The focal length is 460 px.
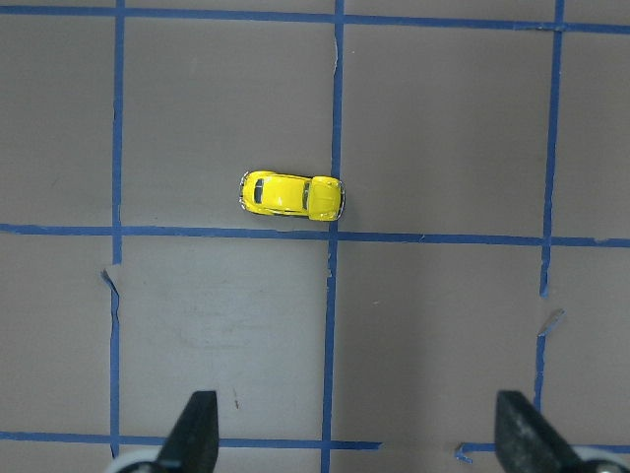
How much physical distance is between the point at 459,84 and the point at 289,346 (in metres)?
0.35

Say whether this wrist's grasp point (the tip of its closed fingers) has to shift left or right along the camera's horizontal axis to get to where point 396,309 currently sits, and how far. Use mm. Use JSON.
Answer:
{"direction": "right", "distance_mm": 75}

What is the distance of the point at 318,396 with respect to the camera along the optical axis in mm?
520

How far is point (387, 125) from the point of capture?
0.51 metres

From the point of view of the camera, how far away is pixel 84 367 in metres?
0.52

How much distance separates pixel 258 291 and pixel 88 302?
19.2 centimetres

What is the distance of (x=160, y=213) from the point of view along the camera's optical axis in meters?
0.51

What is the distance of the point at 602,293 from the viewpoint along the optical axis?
52.1 centimetres

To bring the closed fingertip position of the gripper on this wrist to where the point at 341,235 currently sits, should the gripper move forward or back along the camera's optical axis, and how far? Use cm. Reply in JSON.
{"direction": "forward", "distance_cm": 35.3}

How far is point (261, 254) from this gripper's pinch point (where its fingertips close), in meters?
0.36

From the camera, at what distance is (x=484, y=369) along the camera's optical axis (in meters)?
0.52

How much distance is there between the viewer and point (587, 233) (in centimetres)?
51.7

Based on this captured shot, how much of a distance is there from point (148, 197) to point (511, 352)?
0.45 metres

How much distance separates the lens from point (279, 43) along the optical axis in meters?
0.50

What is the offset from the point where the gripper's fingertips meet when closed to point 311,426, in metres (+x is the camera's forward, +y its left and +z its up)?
(0.361, 0.021, -0.160)

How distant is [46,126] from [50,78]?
5.3 centimetres

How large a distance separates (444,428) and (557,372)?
0.14 meters

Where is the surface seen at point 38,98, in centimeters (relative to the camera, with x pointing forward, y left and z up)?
(50.1, 31.0, 15.2)

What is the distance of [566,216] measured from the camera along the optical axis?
20.30 inches

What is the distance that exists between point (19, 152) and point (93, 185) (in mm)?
89

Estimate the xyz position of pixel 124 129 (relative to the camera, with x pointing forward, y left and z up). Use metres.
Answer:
(0.504, 0.216, 0.117)

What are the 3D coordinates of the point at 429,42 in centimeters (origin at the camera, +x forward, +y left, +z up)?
(50.4, -12.2, 21.3)
